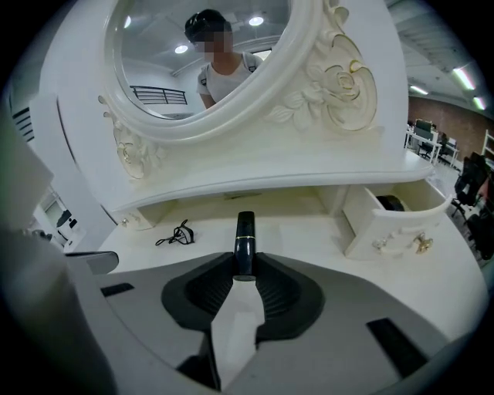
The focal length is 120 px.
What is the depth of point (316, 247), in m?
0.131
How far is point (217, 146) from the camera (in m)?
0.217
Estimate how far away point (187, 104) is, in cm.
381.7
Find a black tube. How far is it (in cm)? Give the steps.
Location: (245, 233)
Endpoints: (244, 211), (244, 278)
Apparent size = 278 − 211 = 67 px
Physical size ≈ 6.9 cm
Distance = focal length × physical size / apparent size = 120 × 6.9 / 67 = 12.4 cm
